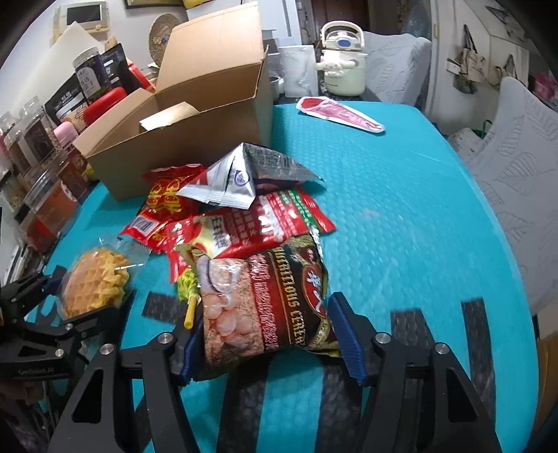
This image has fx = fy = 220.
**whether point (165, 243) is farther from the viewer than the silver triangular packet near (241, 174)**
yes

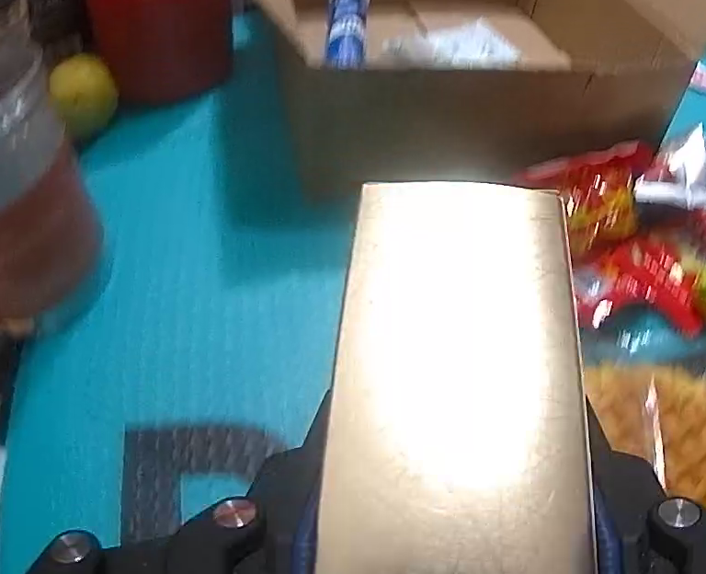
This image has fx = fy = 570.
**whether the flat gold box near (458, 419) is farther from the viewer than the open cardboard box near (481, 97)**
no

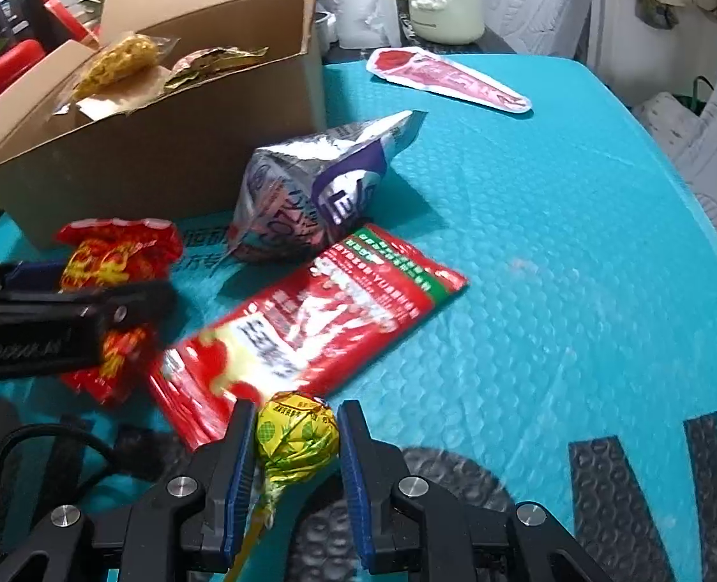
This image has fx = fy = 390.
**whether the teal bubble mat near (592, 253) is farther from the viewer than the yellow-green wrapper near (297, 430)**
yes

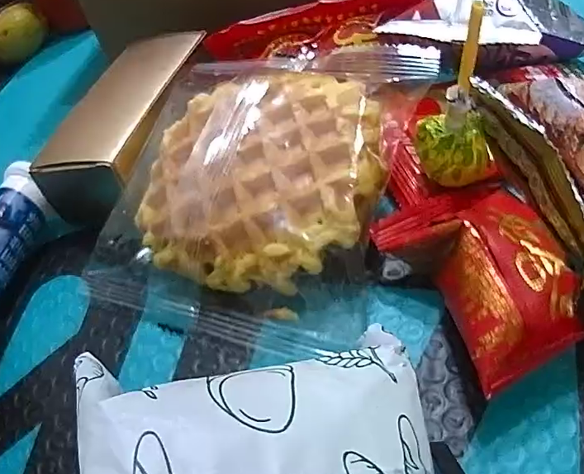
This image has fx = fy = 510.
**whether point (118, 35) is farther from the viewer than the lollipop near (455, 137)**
yes

